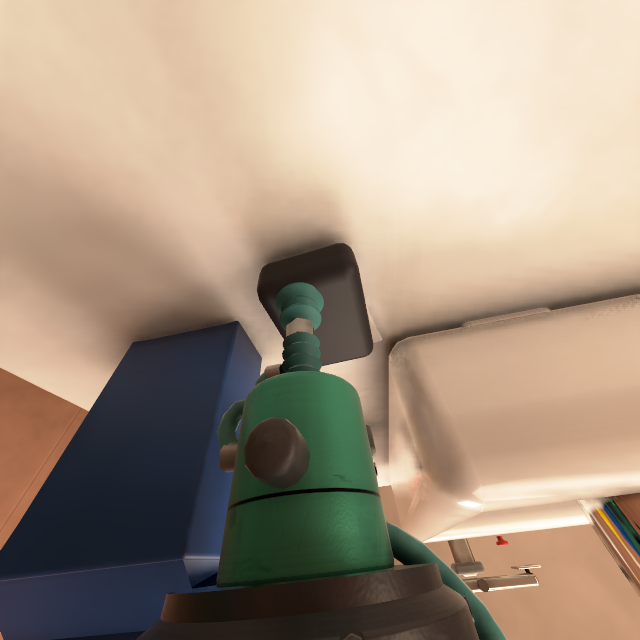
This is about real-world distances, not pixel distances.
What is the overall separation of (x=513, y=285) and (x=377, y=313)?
101 mm

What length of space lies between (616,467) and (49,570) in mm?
255

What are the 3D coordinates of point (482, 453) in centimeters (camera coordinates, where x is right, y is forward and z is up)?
(8.8, 13.0, -7.2)

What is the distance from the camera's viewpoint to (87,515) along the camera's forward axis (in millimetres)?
106

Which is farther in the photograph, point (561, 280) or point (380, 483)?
point (380, 483)

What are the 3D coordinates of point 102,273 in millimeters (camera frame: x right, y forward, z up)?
(-132, 146, 28)

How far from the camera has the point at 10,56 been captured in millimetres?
85

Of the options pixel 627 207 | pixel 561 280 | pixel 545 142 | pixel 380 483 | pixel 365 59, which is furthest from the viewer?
pixel 380 483

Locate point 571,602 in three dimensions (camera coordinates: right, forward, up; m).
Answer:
(1.608, 1.538, -1.807)

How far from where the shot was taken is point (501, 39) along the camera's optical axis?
9.1cm

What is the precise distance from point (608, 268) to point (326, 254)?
0.693 ft

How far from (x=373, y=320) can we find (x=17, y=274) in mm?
229

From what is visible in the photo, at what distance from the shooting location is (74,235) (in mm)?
129

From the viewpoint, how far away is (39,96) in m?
0.092

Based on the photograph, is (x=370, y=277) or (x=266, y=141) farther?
(x=370, y=277)

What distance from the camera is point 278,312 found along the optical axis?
0.421 feet

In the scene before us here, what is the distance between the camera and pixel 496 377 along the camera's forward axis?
0.156 meters

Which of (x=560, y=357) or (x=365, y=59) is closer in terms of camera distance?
(x=365, y=59)

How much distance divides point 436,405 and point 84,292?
0.236 m

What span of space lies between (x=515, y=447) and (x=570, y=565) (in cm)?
272.8

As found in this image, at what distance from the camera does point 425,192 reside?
12.8cm

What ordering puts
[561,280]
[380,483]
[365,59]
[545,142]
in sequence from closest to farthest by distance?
[365,59] → [545,142] → [561,280] → [380,483]

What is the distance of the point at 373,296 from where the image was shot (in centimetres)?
17.5
